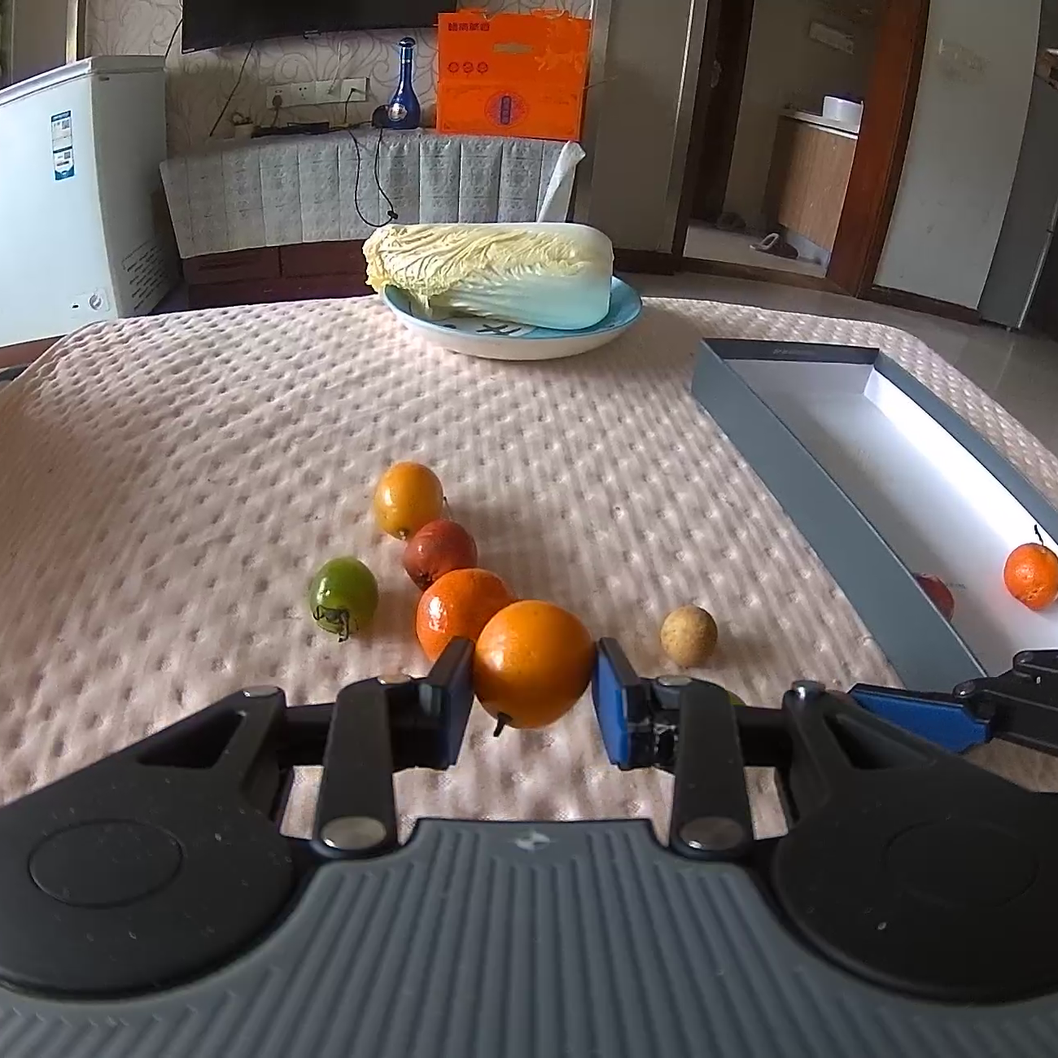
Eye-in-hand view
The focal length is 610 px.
**If the camera may only move in a straight line, which of the orange fruit @ column 534, row 664 or the reddish-brown fruit @ column 441, row 552 is the longer trip to bump?**
the reddish-brown fruit

**A caption banner slides in from one edge of the photo. From which edge, top or bottom, must it come to cover the mandarin @ column 459, row 611 before the napa cabbage?**
bottom

**If a robot wrongly reported which side of the small tan fruit @ column 688, row 636 the napa cabbage is on, what did it report, left or right?**
right

**Going to the orange fruit @ column 534, row 664 after the green fruit @ column 342, row 596, would the gripper head left or right?**
right

